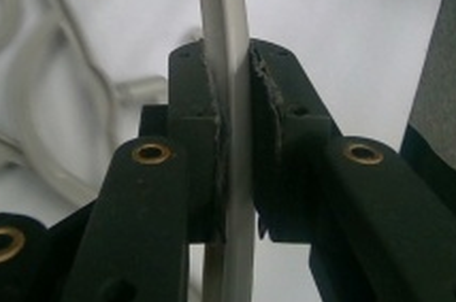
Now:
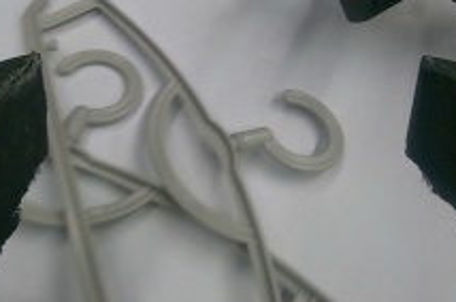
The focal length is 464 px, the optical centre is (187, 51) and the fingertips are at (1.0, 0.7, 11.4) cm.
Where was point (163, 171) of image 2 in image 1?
[24, 129]
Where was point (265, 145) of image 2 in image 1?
[157, 99]
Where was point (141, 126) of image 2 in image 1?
[12, 66]
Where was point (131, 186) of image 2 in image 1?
out of view
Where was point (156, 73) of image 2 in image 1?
out of view
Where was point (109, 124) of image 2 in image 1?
out of view
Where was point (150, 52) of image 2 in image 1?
out of view
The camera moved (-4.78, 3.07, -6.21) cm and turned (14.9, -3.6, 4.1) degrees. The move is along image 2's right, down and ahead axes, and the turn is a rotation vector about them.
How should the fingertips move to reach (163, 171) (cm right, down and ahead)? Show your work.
Same point in image 1: (24, 129)
Lens distortion: small
Corrected for the turn = (24, 129) rotated by (-14.9, 3.6, -4.1) degrees = (55, 270)
Shift in x = 55 - 163 = -108 px
Pixels from centre = 55 - 187 = -132 px
Depth = (focal length * move right - pixels from centre * move ahead) / shift = (464 * (-4.78) - (-132) * (-6.21)) / (-108) = (-2217.92 - 819.72) / (-108) = -3037.64 / (-108) = 28.1 cm
Right of the camera = (x - centre x) * depth / focal length = (163 - 187) * 28.1 / 464 = -1.5 cm
Down from the camera = (y - centre y) * depth / focal length = (171 - 51) * 28.1 / 464 = 7.3 cm
Offset = (right, down, depth) - fingertips = (-1.5, 7.3, 28.1) - (1.0, 0.7, 11.4) = (-2.5, 6.6, 16.7) cm
Is that point where the fingertips would close? no
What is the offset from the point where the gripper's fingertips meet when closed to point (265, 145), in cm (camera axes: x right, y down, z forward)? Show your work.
Same point in image 1: (157, 99)
Lens distortion: small
Corrected for the turn = (157, 99) rotated by (-14.9, 3.6, -4.1) degrees = (194, 228)
Shift in y = 228 - 145 = 83 px
Pixels from centre = 228 - 51 = 177 px
Depth = (focal length * move down - pixels from centre * move ahead) / shift = (464 * 3.07 - 177 * (-6.21)) / 83 = (1424.48 - (-1099.17)) / 83 = 2523.65 / 83 = 30.4 cm
Right of the camera = (x - centre x) * depth / focal length = (265 - 187) * 30.4 / 464 = 5.1 cm
Down from the camera = (y - centre y) * depth / focal length = (145 - 51) * 30.4 / 464 = 6.2 cm
Offset = (right, down, depth) - fingertips = (5.1, 6.2, 30.4) - (1.0, 0.7, 11.4) = (4.1, 5.5, 19.0) cm
Is that point where the fingertips would close? no
